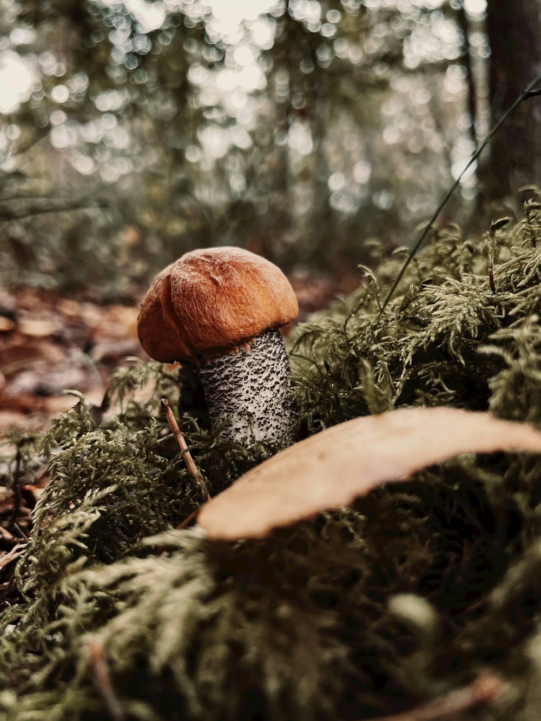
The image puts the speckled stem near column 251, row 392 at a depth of 274mm.
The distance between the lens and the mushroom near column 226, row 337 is 253mm.
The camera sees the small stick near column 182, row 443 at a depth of 249mm.
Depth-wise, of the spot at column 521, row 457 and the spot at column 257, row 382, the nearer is the spot at column 521, row 457.
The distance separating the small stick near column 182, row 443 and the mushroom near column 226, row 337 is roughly 44mm.
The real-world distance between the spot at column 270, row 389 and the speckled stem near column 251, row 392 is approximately 10mm.
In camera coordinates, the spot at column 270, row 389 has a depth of 279mm.
